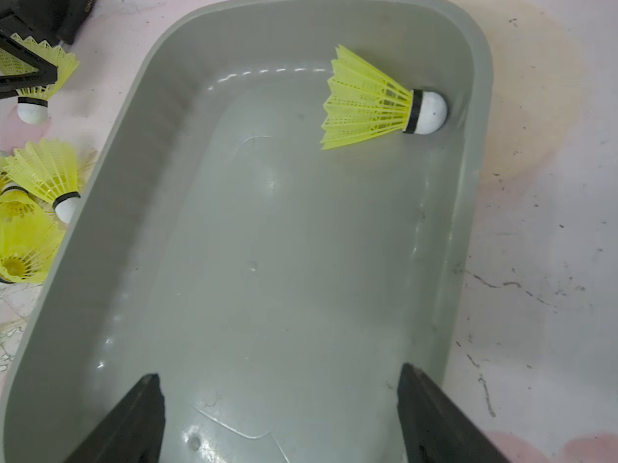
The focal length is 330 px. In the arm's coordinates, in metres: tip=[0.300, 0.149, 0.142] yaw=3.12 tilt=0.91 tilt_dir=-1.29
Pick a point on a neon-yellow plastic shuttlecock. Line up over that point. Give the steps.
Neon-yellow plastic shuttlecock: pixel (40, 166)
Going straight down, the gripper lands at: (351, 368)
Gap right in the image: about -0.291 m
Gap up in the image: about 0.165 m
Image right, in the arm's axes = (cos(yaw), sin(yaw)) = (cos(3.12), sin(3.12)) = (-1.000, 0.022)
Image up, in the arm's axes = (-sin(yaw), cos(yaw)) = (-0.022, -1.000)
Move = gap right * image right + gap up * image up = -0.291 * (-1.000, 0.022) + 0.165 * (-0.022, -1.000) = (0.287, -0.171) m
Goal = tip + move = (0.300, 0.149) + (0.287, -0.171) = (0.587, -0.022) m
Length of the move = sqrt(0.287^2 + (-0.171)^2) = 0.334 m
Lined up before moving (within 0.02 m)? 0.334 >= 0.02, so no
